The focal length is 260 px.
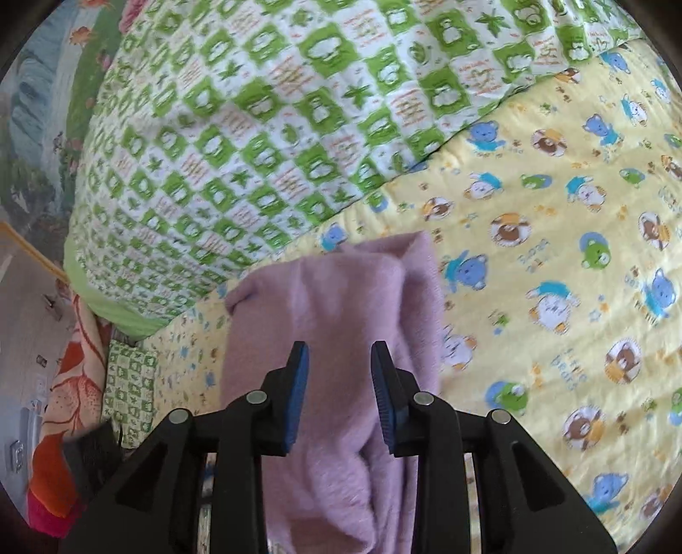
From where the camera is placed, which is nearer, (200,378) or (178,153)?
(178,153)

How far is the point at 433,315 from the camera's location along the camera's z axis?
0.172 metres

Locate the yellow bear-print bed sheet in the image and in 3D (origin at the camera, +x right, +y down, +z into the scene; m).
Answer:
[553,239], at (0.150, -0.029, 0.135)

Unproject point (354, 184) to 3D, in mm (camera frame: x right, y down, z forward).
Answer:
(18, -105, 274)

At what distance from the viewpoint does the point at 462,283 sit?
0.177 meters

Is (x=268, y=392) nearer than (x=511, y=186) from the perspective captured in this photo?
Yes

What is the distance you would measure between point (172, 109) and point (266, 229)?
0.671 feet

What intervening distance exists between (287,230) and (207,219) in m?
0.113

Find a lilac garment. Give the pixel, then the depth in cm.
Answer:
(333, 324), 18.7 cm

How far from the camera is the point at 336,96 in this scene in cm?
19.2

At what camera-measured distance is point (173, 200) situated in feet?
0.941

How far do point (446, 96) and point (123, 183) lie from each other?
40.7cm

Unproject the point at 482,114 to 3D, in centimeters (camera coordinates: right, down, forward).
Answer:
(13.1, -15.1, 17.7)

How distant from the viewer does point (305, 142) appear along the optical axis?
237mm

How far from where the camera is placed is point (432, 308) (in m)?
0.173

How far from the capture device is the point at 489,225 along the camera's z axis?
0.178 metres

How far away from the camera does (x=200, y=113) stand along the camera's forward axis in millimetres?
202

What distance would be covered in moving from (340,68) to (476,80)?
0.118 metres

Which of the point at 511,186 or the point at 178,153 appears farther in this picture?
the point at 178,153
